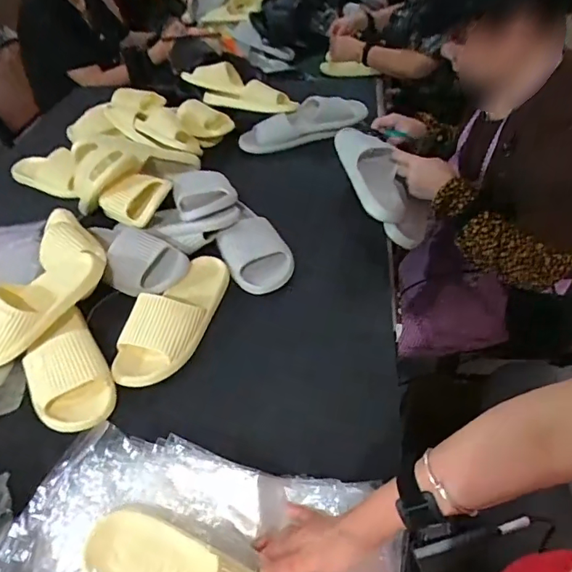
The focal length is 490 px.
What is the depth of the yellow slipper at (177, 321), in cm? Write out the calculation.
Edges: (201, 256), (135, 387)
Actual size across the line of sight ≈ 23.7 cm
Apparent size = √((201 − 135)² + (387 − 256)²) = 147 px
Distance = focal length × actual size / apparent size = 490 × 23.7 / 147 = 79.0 cm
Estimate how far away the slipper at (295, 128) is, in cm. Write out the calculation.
Edges: (238, 141), (366, 106)
Actual size across the line of sight ≈ 33.4 cm
Apparent size = √((366 − 238)² + (141 − 106)²) = 133 px
Distance = focal length × actual size / apparent size = 490 × 33.4 / 133 = 123.1 cm
